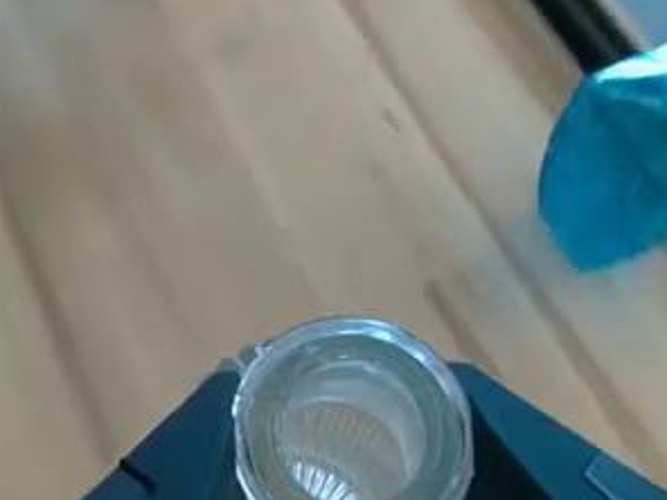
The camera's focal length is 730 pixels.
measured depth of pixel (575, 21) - 41 centimeters
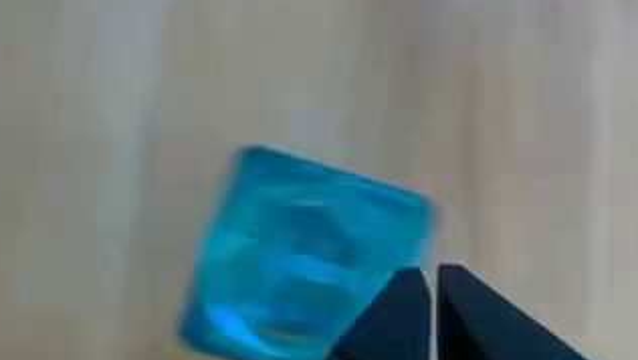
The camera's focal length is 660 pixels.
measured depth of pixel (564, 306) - 33 centimeters
